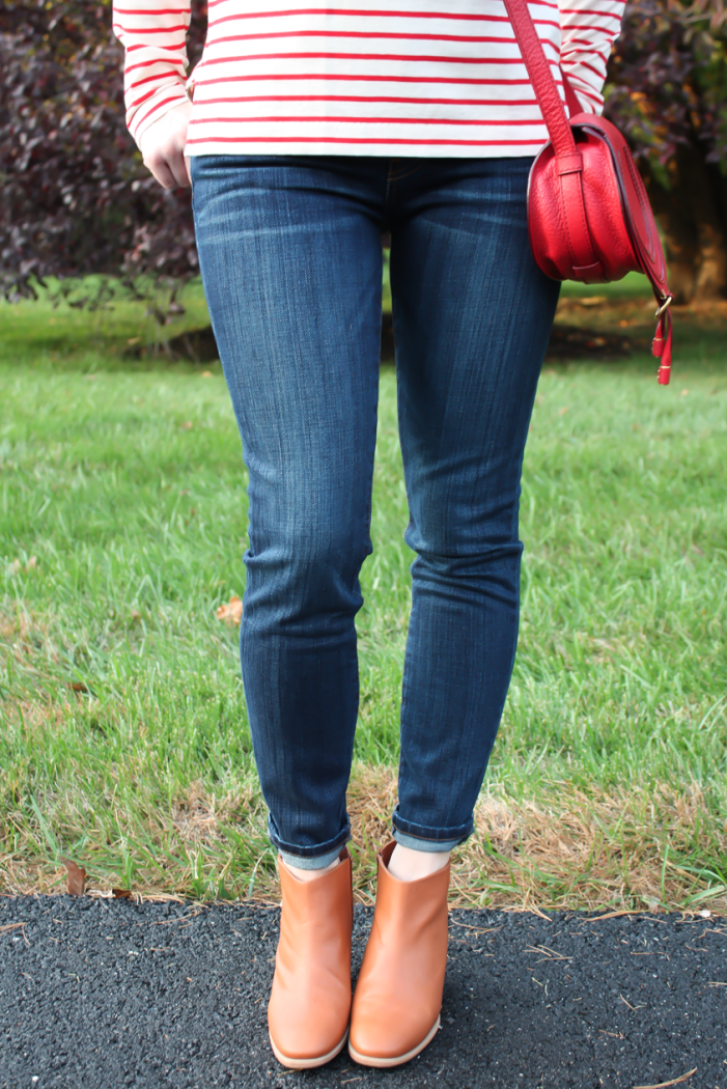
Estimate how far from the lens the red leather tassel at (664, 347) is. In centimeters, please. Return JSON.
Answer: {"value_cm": 150.2}
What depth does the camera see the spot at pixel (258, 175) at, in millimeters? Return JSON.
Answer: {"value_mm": 1380}
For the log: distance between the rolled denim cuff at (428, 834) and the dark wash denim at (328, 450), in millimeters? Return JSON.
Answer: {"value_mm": 432}
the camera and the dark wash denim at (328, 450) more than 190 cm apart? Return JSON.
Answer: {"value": false}
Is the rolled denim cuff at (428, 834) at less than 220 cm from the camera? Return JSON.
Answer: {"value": true}
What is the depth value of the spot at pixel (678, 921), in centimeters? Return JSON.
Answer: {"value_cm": 170.4}
